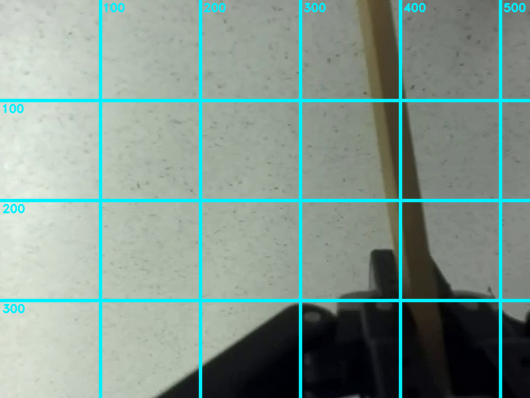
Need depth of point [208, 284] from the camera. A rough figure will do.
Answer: 37 centimetres
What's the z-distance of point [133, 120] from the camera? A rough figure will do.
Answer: 30 centimetres
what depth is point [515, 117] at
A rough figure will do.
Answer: 31 centimetres
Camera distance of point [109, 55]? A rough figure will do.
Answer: 28 centimetres
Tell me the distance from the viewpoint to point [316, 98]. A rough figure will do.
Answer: 30 centimetres
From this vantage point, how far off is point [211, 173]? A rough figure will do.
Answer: 32 centimetres
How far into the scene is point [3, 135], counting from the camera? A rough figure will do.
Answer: 30 centimetres
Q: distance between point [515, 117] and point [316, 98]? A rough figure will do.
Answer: 13 centimetres
